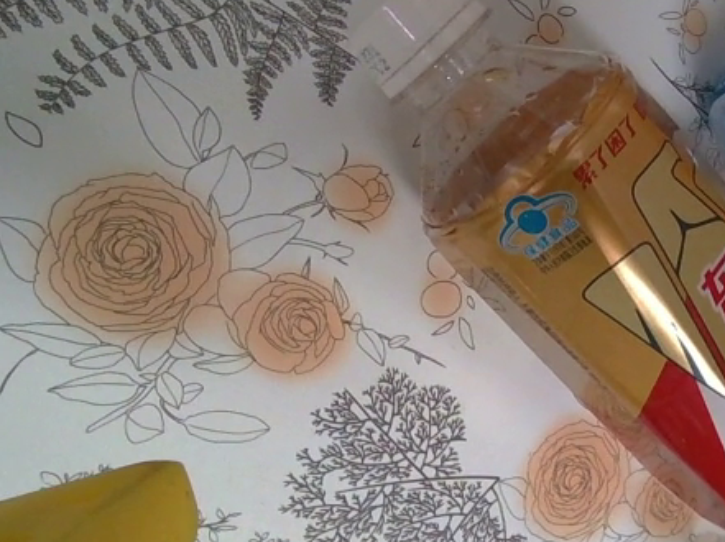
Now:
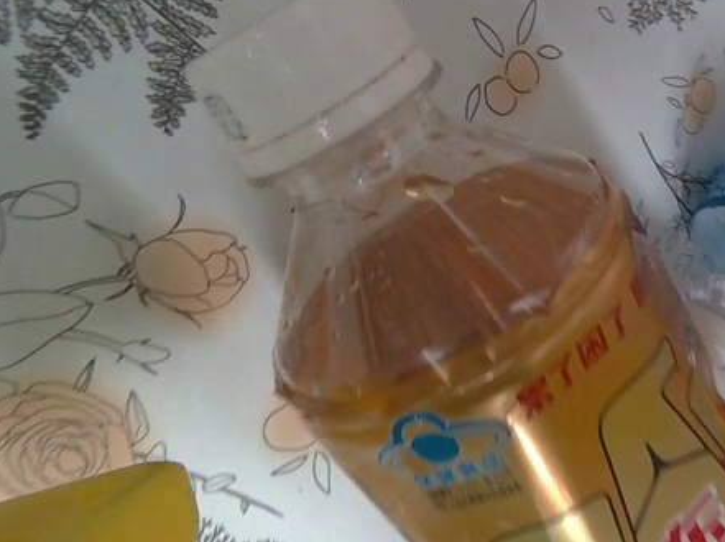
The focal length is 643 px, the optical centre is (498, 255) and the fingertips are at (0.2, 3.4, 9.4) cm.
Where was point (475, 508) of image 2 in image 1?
[566, 264]
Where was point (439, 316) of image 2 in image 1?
[518, 141]
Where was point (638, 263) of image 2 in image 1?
[639, 98]
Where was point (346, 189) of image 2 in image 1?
[447, 90]
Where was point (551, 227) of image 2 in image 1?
[576, 82]
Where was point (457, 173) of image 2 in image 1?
[512, 64]
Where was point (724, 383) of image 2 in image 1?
out of view
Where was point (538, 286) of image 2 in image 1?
[574, 112]
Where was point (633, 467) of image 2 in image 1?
[665, 226]
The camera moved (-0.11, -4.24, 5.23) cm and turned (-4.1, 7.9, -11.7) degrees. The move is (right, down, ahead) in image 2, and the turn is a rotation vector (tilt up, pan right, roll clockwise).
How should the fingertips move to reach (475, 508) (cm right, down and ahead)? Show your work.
Match in image 1: (566, 264)
Lens distortion: small
With the camera's turn undone = (566, 264) rotated by (4.1, -7.9, 11.7) degrees = (479, 223)
Parallax in y = 223 − 508 = -285 px
Pixels from centre = 223 − 255 = -32 px
Depth = (focal length × move down − pixels from centre × move ahead) / parallax = (643 × (-4.24) − (-32) × 5.23) / (-285) = (-2726.32 − (-167.36)) / (-285) = -2558.96 / (-285) = 9.0 cm
Right of the camera = (x − centre x) × depth / focal length = (475 − 498) × 9.0 / 643 = -0.3 cm
Down from the camera = (y − centre y) × depth / focal length = (508 − 255) × 9.0 / 643 = 3.5 cm
Offset = (right, down, depth) − fingertips = (-0.3, 3.5, 9.0) − (0.2, 3.4, 9.4) = (-0.5, 0.1, -0.4) cm
Between the fingers? yes
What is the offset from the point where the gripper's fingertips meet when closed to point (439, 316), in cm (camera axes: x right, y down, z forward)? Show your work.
Match in image 1: (518, 141)
Lens distortion: small
With the camera's turn undone = (518, 141) rotated by (4.1, -7.9, 11.7) degrees = (457, 90)
Parallax in y = 90 − 316 = -226 px
Pixels from centre = 90 − 255 = -165 px
Depth = (focal length × move down − pixels from centre × move ahead) / parallax = (643 × (-4.24) − (-165) × 5.23) / (-226) = (-2726.32 − (-862.95)) / (-226) = -1863.37 / (-226) = 8.2 cm
Right of the camera = (x − centre x) × depth / focal length = (439 − 498) × 8.2 / 643 = -0.8 cm
Down from the camera = (y − centre y) × depth / focal length = (316 − 255) × 8.2 / 643 = 0.8 cm
Offset = (right, down, depth) − fingertips = (-0.8, 0.8, 8.2) − (0.2, 3.4, 9.4) = (-1.0, -2.6, -1.2) cm
Between the fingers? no
